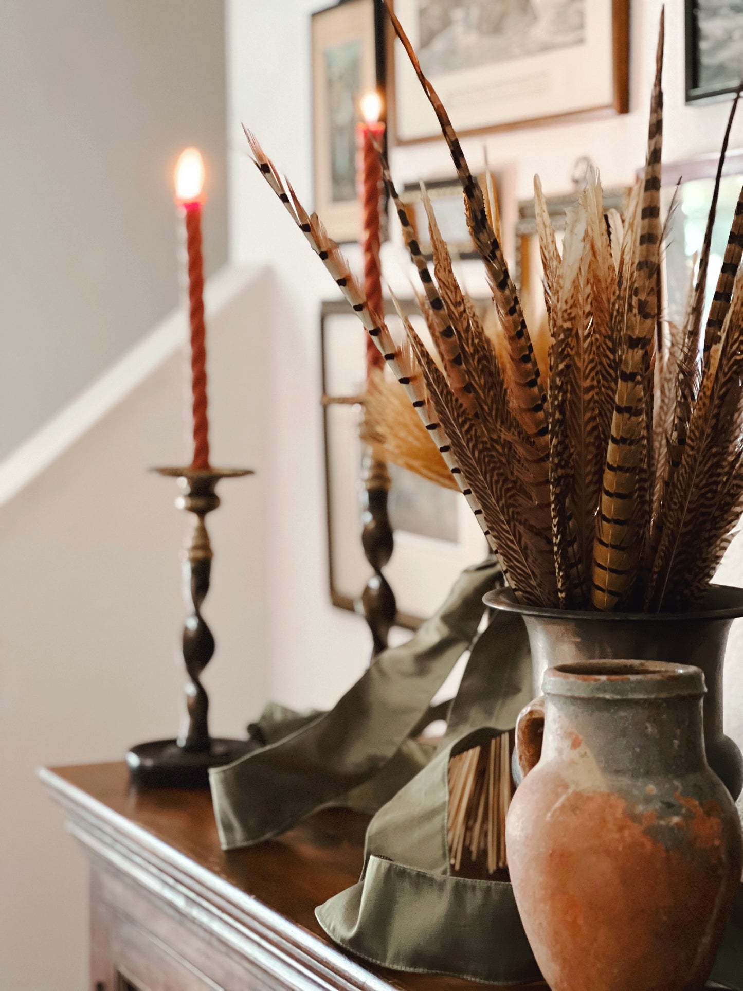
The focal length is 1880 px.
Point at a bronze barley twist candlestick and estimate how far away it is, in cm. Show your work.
Location: (195, 652)
Edge pixels: (180, 786), (204, 471)
Size in the image = sqrt((204 - 180)^2 + (786 - 471)^2) = 316 px
Physical size: about 26.2 cm
Depth = focal length * physical size / size in the image = 1880 * 26.2 / 316 = 155.9 cm
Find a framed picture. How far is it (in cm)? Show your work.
Location: (409, 503)
Edge pixels: (326, 304), (424, 616)
Size in the image = sqrt((424 - 326)^2 + (616 - 304)^2) = 327 px
Physical size: about 35.5 cm
Depth = focal length * physical size / size in the image = 1880 * 35.5 / 327 = 204.1 cm
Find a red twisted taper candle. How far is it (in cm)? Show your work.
Location: (196, 300)
Edge pixels: (190, 149), (202, 470)
Size in the image = sqrt((202 - 190)^2 + (470 - 149)^2) = 321 px
Physical size: about 27.1 cm
Depth = focal length * physical size / size in the image = 1880 * 27.1 / 321 = 158.7 cm
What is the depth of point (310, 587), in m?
2.273
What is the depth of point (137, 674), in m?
2.304
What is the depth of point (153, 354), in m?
2.307
